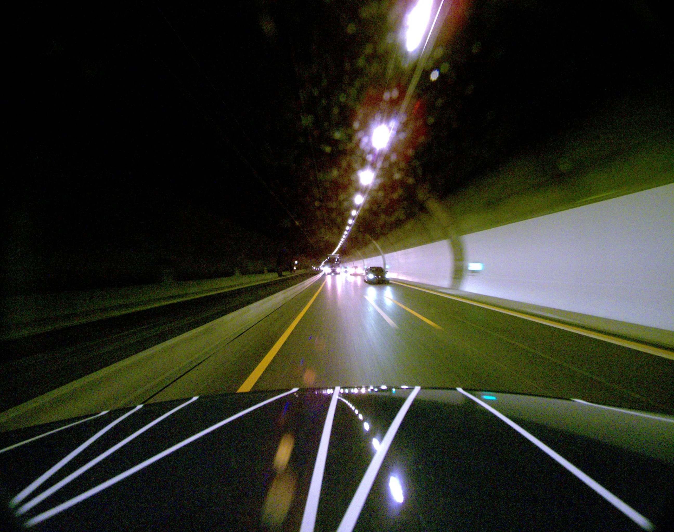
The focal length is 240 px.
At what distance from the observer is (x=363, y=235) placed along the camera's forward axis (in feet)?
116

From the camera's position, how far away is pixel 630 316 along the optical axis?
18.1 feet

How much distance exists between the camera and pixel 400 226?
20251 millimetres

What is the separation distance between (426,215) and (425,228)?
1702 mm

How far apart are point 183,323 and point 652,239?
40.7 ft

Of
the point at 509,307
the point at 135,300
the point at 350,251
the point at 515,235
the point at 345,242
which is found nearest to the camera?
the point at 509,307

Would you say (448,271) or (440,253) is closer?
(448,271)

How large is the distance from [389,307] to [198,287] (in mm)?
13598

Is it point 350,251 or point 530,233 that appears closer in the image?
point 530,233

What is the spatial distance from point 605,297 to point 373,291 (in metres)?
10.1

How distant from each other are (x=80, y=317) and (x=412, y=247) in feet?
67.3

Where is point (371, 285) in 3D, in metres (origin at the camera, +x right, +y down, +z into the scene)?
(2.70, 1.37, 18.93)

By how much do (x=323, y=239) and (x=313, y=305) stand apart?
159ft

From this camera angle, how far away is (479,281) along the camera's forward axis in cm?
1161

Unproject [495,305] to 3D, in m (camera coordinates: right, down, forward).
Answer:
(5.87, 1.37, 8.85)

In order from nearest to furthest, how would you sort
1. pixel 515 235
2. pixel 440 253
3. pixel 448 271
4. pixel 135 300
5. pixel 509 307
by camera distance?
pixel 509 307
pixel 515 235
pixel 135 300
pixel 448 271
pixel 440 253

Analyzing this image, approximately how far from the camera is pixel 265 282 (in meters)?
26.8

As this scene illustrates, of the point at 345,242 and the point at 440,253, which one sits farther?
the point at 345,242

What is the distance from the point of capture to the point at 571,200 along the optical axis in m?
6.64

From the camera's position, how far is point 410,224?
18.3 m

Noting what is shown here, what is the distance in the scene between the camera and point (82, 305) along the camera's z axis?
8.89m

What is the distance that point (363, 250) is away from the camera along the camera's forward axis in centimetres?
4711

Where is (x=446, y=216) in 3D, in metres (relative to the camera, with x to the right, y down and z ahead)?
(5.97, -2.89, 13.06)
